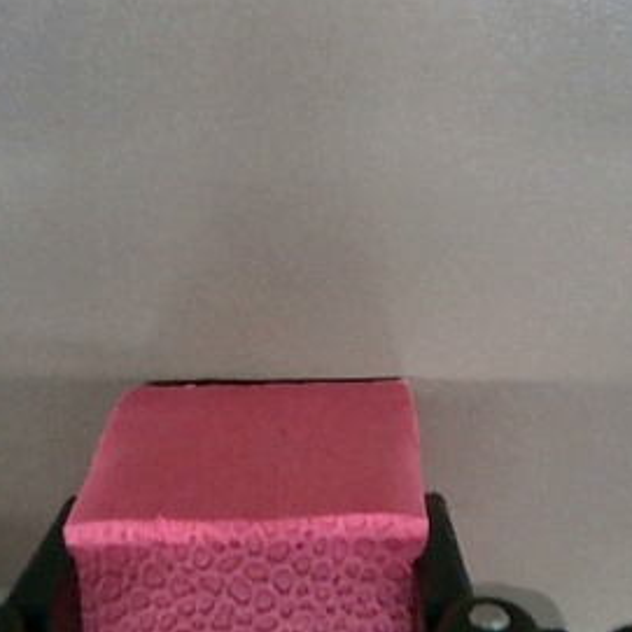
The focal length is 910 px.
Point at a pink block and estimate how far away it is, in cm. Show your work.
Position in the image: (248, 525)
Edges: (80, 572), (411, 572)
Apparent size = 411 - 80 = 331 px
Physical size ~ 5.0 cm
Depth = focal length * physical size / apparent size = 910 * 5.0 / 331 = 13.7 cm
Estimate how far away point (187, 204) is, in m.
0.18
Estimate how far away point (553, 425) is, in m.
0.19
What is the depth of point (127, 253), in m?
0.19
